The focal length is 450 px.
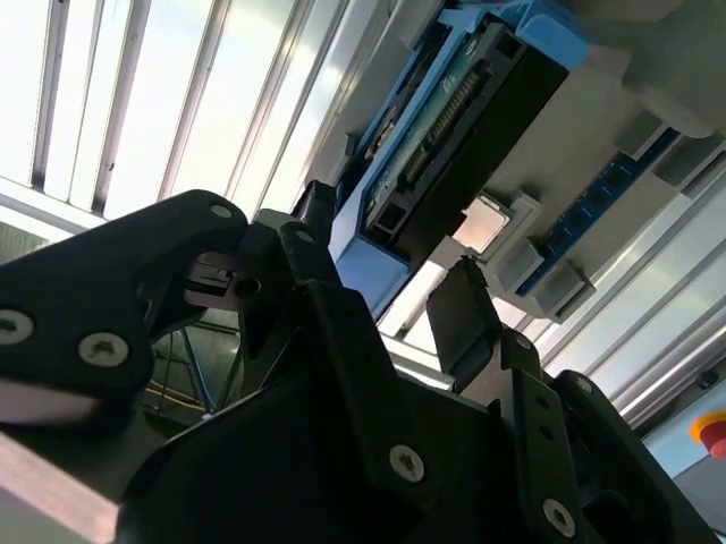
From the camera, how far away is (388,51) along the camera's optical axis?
9.55 inches

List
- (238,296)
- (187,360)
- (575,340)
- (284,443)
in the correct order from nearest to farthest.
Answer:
(284,443)
(238,296)
(575,340)
(187,360)

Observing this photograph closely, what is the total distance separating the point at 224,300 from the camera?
10.1 cm

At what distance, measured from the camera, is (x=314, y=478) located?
2.53 inches

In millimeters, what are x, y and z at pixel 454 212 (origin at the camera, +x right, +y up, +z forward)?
(28, 17, 135)

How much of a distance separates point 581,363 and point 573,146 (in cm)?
19.3

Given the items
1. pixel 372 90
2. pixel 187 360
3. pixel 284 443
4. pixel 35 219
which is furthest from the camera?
pixel 187 360

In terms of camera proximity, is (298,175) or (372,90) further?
(298,175)

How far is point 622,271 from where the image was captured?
0.325 metres

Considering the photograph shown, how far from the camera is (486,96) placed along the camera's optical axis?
0.388 feet

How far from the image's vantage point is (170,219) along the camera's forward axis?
0.301 feet

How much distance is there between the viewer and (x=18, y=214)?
12.20 inches

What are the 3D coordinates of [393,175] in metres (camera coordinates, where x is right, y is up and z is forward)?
(0.010, 0.029, 0.139)

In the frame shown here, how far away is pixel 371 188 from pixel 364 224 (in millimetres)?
20

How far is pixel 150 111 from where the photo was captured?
0.898 feet

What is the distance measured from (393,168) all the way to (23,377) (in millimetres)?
114

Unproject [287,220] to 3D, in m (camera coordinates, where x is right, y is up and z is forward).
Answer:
(-0.019, 0.013, 0.117)

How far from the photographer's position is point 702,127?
0.129 meters

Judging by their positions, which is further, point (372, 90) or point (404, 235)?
point (372, 90)

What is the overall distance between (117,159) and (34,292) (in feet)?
0.865

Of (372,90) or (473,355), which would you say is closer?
(473,355)

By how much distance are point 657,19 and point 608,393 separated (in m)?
0.346

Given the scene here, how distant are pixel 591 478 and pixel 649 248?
0.897 feet
